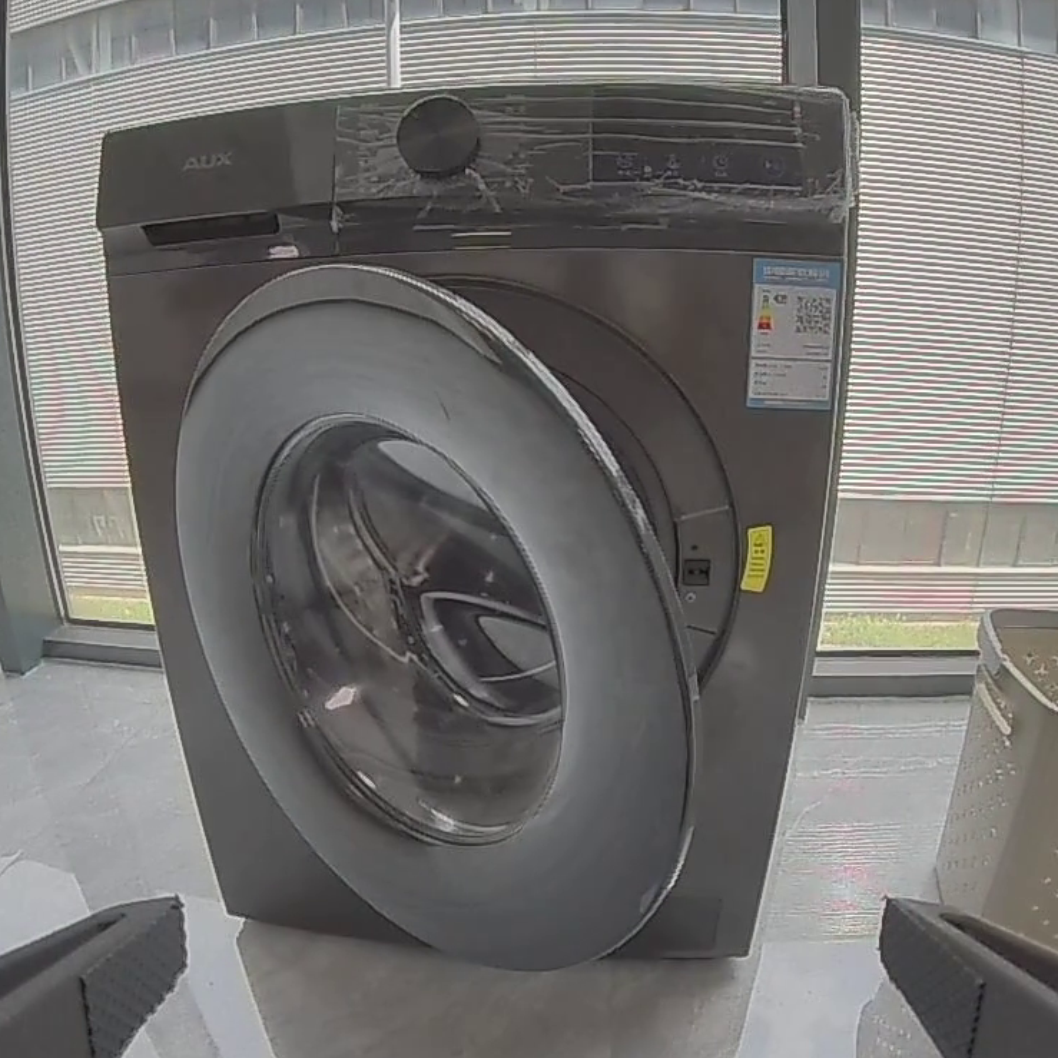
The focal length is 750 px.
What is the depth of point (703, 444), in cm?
55.4
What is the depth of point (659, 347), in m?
0.531
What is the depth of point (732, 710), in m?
0.619
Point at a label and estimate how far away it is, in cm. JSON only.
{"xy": [792, 292], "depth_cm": 50.8}
